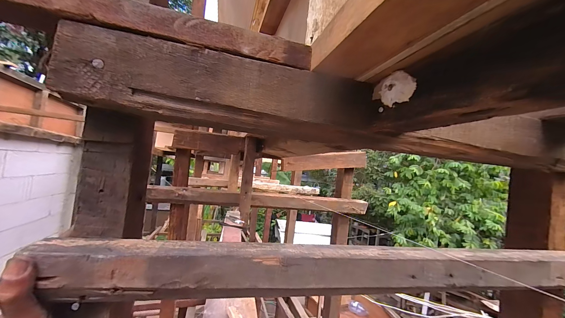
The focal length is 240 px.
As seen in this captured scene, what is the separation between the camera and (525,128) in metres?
0.36

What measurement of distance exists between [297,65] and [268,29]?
2.006ft

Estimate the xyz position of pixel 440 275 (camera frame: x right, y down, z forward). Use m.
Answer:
(0.210, 0.155, 0.319)

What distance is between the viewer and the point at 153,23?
23.7 cm

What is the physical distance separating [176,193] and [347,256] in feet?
2.41

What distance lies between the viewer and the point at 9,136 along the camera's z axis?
168.7 cm

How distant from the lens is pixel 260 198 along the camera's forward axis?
36.59 inches

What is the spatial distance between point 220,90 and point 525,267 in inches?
19.42

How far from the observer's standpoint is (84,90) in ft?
0.73

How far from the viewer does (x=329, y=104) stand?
0.29 m

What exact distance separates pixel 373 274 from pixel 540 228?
0.40 m

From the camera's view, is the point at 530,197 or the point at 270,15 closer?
the point at 530,197

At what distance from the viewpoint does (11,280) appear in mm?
201

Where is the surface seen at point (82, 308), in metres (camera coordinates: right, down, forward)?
(-0.214, 0.160, 0.258)

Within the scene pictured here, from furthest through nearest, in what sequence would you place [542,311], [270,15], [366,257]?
1. [270,15]
2. [542,311]
3. [366,257]

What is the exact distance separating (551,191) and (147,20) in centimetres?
68.9

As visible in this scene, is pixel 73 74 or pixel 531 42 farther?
pixel 73 74

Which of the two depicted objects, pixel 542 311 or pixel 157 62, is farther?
pixel 542 311

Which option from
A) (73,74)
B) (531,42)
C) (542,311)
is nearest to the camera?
(531,42)

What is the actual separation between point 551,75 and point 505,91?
0.02 m

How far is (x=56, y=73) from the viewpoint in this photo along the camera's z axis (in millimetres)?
217

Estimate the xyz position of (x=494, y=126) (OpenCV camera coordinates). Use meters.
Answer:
(0.307, -0.047, 0.347)

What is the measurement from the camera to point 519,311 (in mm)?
446
